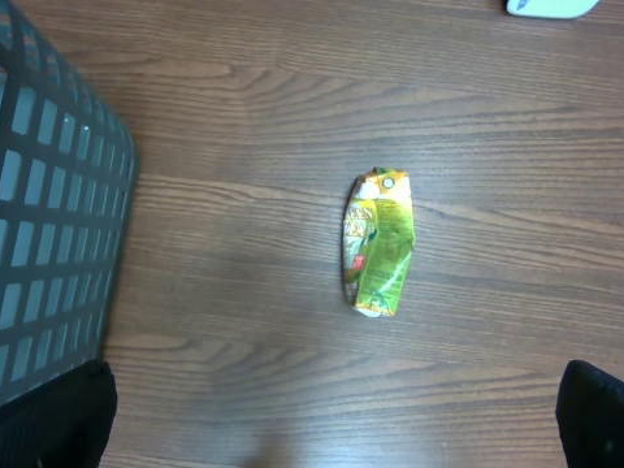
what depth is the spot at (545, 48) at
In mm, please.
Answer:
441
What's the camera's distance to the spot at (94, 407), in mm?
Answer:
89
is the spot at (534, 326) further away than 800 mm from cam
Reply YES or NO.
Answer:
NO
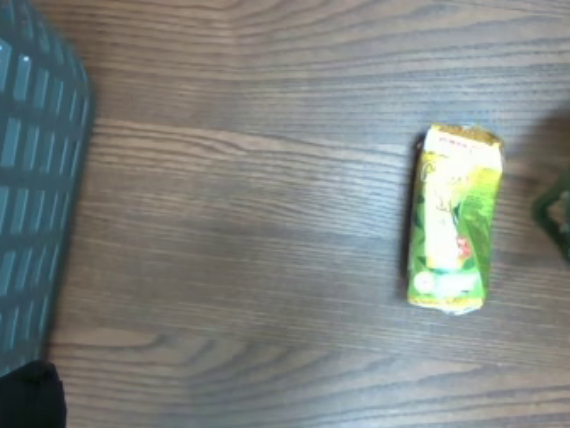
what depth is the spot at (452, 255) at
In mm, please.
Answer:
389
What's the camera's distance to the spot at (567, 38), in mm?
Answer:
420
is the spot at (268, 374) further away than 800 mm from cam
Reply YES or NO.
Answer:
NO
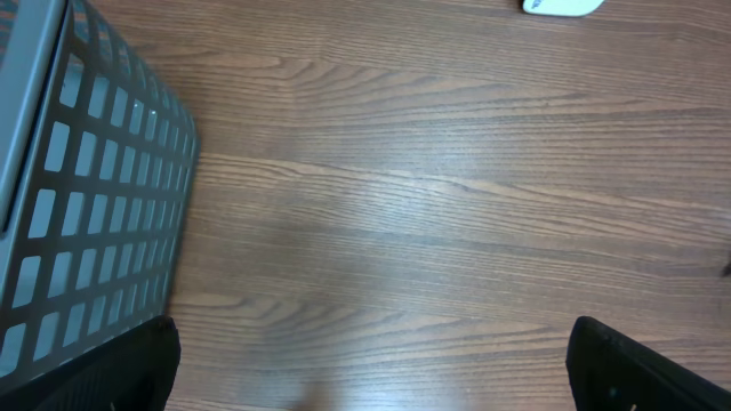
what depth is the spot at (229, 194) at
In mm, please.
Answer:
432
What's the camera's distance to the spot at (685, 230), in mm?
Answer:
443
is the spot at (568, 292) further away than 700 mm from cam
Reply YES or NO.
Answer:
NO
